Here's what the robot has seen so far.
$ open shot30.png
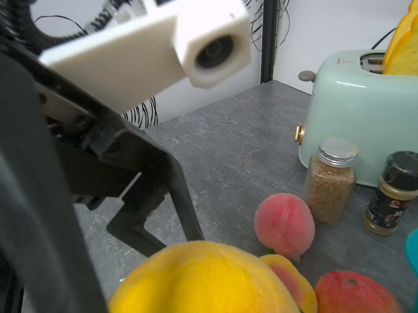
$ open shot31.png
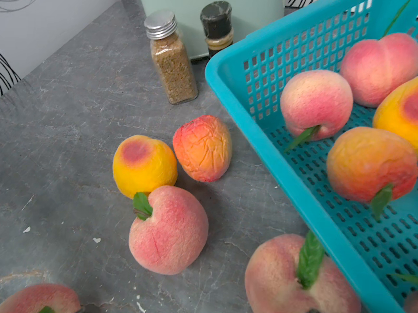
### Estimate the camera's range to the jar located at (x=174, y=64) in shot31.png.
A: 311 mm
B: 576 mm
A

